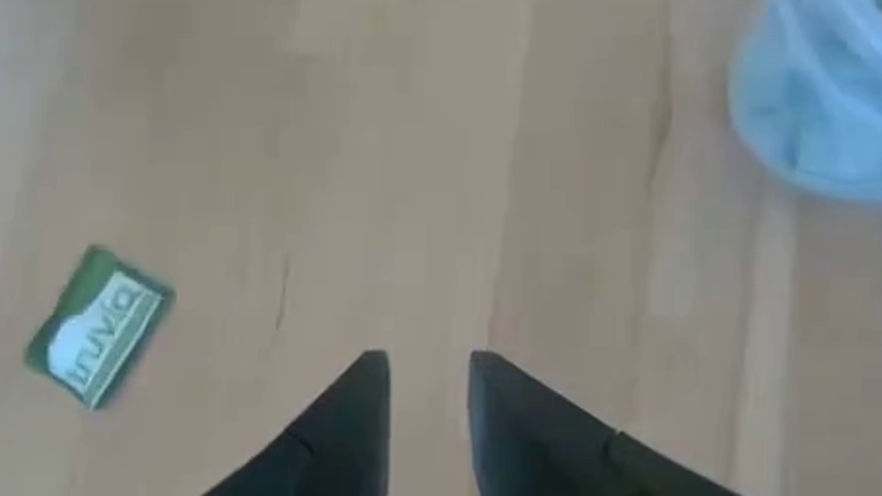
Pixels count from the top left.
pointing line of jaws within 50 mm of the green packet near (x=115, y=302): No.
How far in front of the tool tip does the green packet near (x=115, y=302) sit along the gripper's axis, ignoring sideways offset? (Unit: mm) 122 mm.
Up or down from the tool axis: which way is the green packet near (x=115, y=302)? Down.
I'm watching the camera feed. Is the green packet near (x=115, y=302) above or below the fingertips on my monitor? Above.
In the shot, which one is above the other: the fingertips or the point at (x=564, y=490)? The fingertips.
